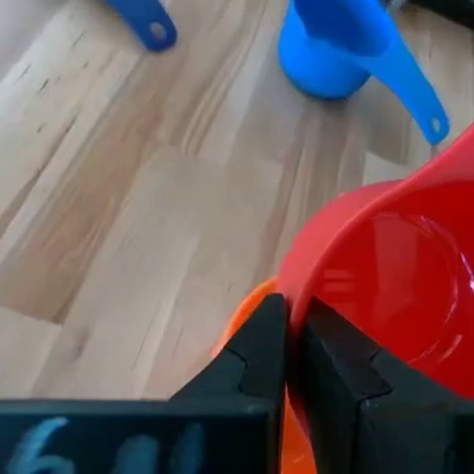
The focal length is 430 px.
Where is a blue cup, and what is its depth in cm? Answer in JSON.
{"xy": [340, 44], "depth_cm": 27.9}
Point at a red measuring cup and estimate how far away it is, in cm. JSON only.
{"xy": [464, 258], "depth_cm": 13.1}
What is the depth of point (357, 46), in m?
0.283
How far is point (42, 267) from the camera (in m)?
0.203
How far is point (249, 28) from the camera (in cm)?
32.0
